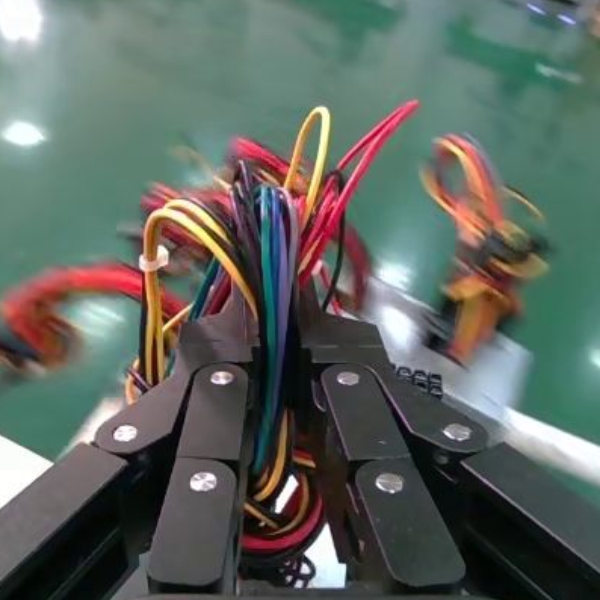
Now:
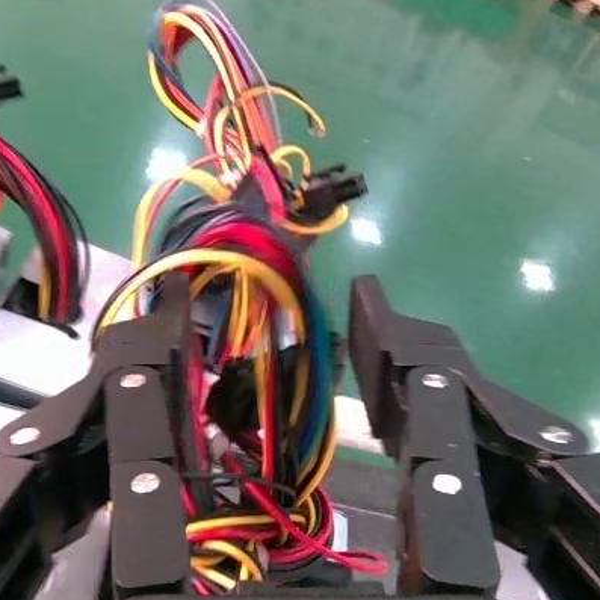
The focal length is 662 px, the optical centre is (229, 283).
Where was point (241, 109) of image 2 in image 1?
[487, 200]
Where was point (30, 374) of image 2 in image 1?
hidden
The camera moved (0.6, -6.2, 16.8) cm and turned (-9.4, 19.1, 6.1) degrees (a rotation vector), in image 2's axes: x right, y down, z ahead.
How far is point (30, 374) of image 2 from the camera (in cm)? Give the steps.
In image 1: hidden, so can't triangulate
Depth by eye ≈ 22.8 cm
